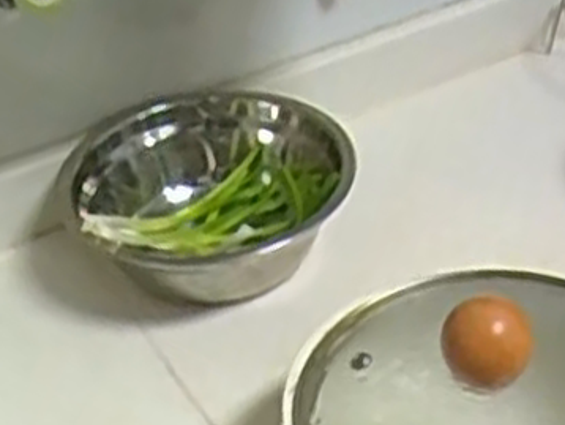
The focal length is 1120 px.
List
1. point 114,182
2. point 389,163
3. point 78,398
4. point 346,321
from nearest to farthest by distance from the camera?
point 346,321
point 78,398
point 114,182
point 389,163

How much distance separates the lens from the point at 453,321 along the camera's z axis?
47.0 cm

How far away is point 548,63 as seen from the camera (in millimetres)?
847

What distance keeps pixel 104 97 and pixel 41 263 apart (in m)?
0.11

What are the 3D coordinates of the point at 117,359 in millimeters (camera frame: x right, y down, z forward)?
(-92, 82, 637)

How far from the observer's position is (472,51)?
83.4 cm

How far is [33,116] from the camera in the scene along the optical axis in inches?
28.39

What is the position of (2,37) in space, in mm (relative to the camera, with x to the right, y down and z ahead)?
(-166, -104, 678)

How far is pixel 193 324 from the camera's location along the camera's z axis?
2.164ft

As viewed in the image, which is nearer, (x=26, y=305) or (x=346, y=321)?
(x=346, y=321)

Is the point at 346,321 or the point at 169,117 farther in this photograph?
the point at 169,117

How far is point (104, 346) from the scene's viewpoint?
25.41 inches

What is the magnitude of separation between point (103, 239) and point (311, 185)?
18.5 cm

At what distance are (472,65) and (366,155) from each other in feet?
0.48

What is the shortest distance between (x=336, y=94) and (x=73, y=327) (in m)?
0.27

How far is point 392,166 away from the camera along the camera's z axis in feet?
2.50

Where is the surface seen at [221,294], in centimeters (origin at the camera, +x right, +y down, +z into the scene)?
(-3.5, 4.8, 65.3)

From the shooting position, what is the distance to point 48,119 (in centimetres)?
72.7

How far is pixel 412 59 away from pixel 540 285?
0.31 meters

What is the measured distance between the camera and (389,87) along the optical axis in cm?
82.5

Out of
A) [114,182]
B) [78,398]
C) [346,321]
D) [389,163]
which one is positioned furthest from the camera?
[389,163]

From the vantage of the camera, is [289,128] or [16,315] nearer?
[16,315]

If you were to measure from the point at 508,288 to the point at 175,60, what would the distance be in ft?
1.00
